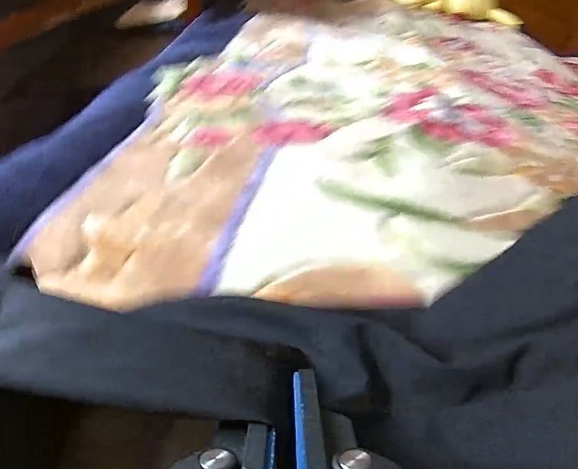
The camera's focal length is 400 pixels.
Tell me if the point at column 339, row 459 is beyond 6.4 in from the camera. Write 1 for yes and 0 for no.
0

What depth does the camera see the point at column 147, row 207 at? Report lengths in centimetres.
29.0 cm

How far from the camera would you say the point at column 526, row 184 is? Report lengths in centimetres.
36.5 cm

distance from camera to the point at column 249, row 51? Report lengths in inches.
26.3 in

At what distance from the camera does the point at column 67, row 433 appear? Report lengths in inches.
5.8 in

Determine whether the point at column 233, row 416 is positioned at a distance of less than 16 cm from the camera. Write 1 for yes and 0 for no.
1

